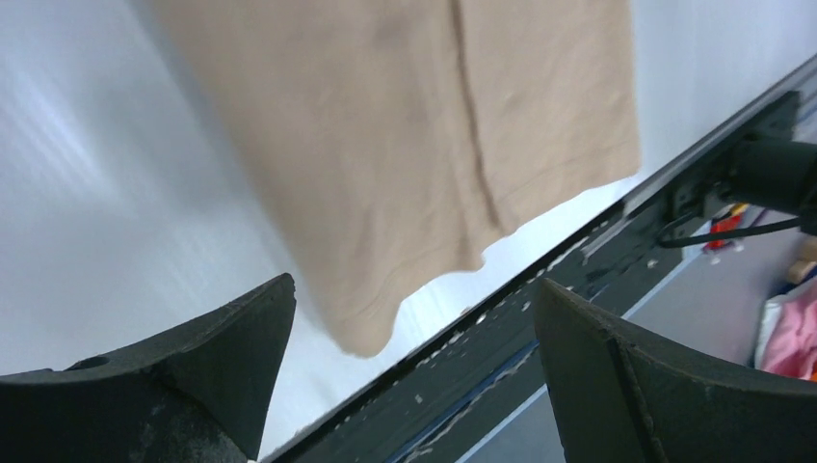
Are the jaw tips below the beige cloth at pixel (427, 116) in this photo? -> Yes.
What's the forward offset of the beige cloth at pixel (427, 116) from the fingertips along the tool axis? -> The approach depth from the fingertips to the beige cloth at pixel (427, 116) is about 10.2 cm.
